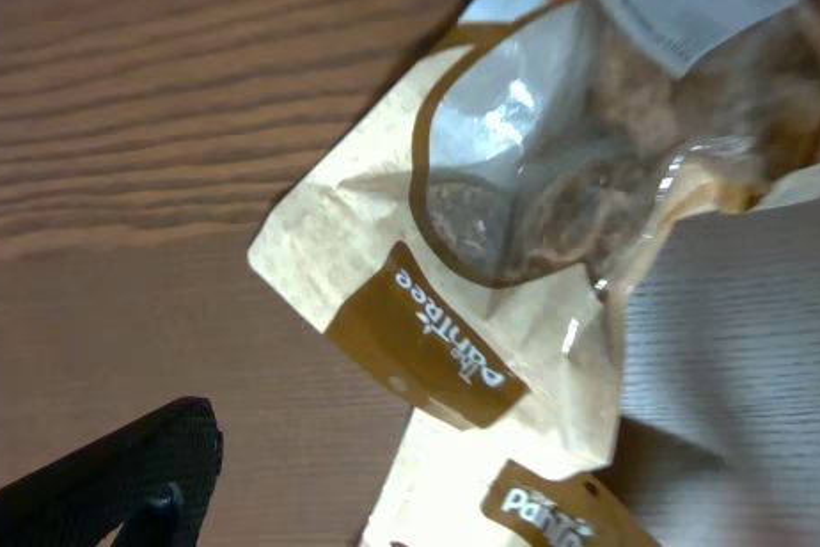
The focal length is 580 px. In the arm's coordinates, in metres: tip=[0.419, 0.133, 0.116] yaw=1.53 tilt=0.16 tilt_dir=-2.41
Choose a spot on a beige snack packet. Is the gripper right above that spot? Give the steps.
Beige snack packet: pixel (682, 96)
Spot straight below the gripper: (520, 245)
Gap right in the picture ≈ 0.042 m
Gap up in the picture ≈ 0.046 m
Picture right, in the arm's axes = (cos(yaw), sin(yaw)) = (cos(1.53), sin(1.53)) = (0.041, 0.999)
Picture up, in the arm's axes = (-sin(yaw), cos(yaw)) = (-0.999, 0.041)
Move = gap right × picture right + gap up × picture up = 0.042 × (0.041, 0.999) + 0.046 × (-0.999, 0.041) = (-0.044, 0.044) m
Target = tip + move = (0.419, 0.133) + (-0.044, 0.044) = (0.375, 0.177) m
Length of the move = √((-0.044)² + 0.044²) = 0.062 m
Lined up (within 0.02 m)? 0.062 ≥ 0.02, so no
